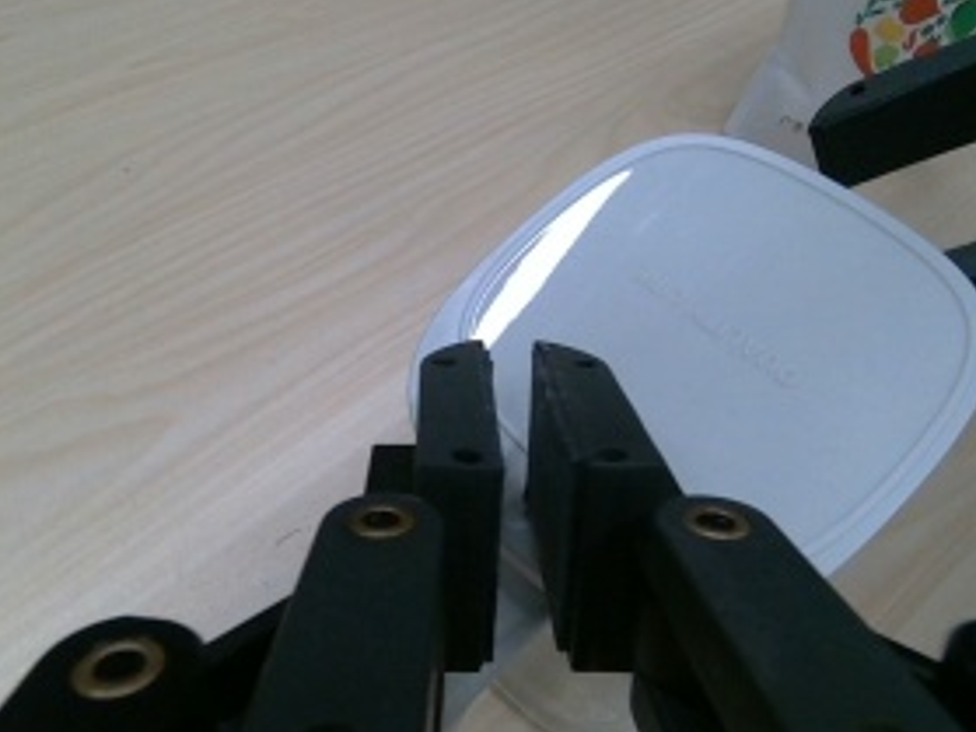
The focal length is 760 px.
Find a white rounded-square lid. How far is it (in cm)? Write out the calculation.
Position in the image: (785, 323)
Edges: (487, 262), (968, 415)
Span in the image = sqrt((968 - 487)^2 + (415 - 262)^2) = 505 px
Real span ≈ 7.4 cm
Depth = focal length * real span / span in the image = 760 * 7.4 / 505 = 11.1 cm
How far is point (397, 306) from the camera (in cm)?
28.4
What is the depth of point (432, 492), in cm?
8.2
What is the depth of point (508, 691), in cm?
20.6
